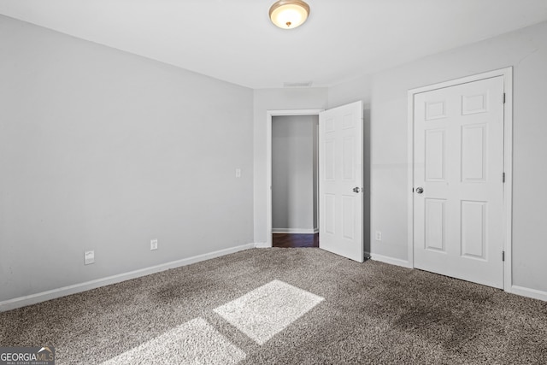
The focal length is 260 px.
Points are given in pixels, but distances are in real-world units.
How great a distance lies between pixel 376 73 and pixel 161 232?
334 cm

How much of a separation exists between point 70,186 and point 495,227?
409cm

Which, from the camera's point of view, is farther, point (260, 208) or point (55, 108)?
point (260, 208)

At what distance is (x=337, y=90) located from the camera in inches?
149

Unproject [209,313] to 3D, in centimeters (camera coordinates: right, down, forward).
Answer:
(-51, 104, 205)

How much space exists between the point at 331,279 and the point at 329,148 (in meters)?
1.82

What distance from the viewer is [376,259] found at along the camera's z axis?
3373 millimetres

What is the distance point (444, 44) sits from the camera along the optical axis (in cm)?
263

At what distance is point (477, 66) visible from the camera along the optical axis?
102 inches

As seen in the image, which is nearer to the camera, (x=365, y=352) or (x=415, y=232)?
(x=365, y=352)

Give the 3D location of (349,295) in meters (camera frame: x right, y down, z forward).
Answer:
(0.69, 1.03, 2.34)

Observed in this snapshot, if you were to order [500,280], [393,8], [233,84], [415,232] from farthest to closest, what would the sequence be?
[233,84]
[415,232]
[500,280]
[393,8]

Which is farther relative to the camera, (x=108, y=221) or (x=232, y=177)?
(x=232, y=177)

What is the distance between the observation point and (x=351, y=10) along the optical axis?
2086mm

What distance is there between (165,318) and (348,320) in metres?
1.39

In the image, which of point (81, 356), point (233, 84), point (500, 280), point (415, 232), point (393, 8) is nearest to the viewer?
point (81, 356)

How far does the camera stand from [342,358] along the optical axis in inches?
59.9

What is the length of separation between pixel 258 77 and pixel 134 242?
255 cm

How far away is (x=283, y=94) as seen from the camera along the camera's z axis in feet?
12.8

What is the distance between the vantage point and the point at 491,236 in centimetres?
254

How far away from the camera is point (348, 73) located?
3.41 metres

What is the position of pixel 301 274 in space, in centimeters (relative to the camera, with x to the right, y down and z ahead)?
(31, 102, 284)

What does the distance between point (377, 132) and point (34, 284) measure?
3.93 meters
